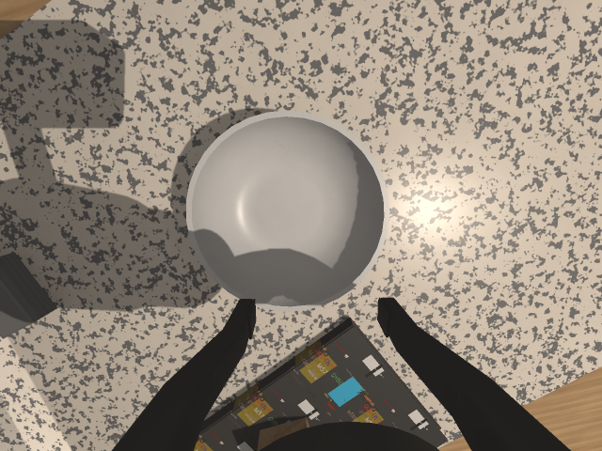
Query: Please tell me the depth of the block near column 20, row 296 as seen from the camera.
Result: approximately 183 mm
Query: distance from camera to the bowl near column 288, row 210?
Result: approximately 188 mm
Query: Estimate the camera's range to pixel column 148, row 281.
Result: approximately 200 mm
Query: How far does the book near column 322, row 395 lie from the point of view of this shot?
Result: approximately 207 mm
Query: What's the distance to pixel column 242, row 205 from the camera position?
Result: approximately 186 mm
